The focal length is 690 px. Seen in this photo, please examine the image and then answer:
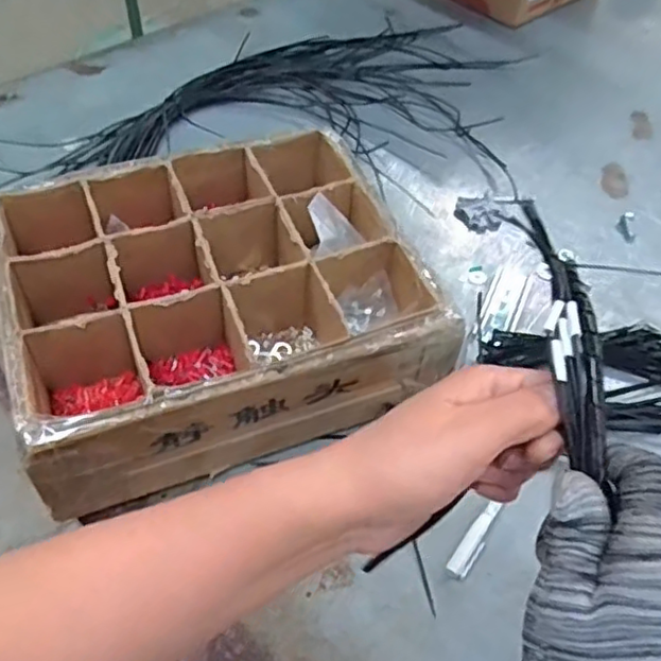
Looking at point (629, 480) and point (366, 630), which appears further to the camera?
point (366, 630)

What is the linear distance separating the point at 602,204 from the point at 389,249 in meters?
0.32

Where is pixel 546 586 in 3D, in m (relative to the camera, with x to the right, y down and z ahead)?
(0.089, 0.105, 0.283)

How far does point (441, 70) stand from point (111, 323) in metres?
0.62

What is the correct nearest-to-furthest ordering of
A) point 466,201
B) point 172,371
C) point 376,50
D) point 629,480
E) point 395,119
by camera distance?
point 629,480 < point 172,371 < point 466,201 < point 395,119 < point 376,50

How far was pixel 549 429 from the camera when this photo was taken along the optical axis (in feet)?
1.01

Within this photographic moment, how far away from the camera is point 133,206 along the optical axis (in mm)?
639

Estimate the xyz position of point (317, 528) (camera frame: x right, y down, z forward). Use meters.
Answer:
(-0.006, 0.087, 0.301)

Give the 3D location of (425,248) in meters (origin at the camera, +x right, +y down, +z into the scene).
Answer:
(0.101, -0.086, 0.733)

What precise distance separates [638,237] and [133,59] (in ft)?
2.24

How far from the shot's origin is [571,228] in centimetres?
75.4

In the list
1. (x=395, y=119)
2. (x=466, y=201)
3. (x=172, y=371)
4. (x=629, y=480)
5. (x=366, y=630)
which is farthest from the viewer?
(x=395, y=119)

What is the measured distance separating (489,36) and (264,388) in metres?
0.73

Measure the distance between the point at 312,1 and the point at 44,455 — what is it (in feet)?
2.84

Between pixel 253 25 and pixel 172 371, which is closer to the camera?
pixel 172 371

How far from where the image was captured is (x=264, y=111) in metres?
0.89

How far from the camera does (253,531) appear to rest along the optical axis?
0.30m

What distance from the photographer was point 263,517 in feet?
0.98

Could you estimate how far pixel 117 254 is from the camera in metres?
0.56

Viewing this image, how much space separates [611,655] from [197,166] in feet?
1.71

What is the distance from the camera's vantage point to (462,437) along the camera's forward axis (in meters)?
0.29

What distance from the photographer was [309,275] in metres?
0.57

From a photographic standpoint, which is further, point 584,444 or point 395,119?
point 395,119
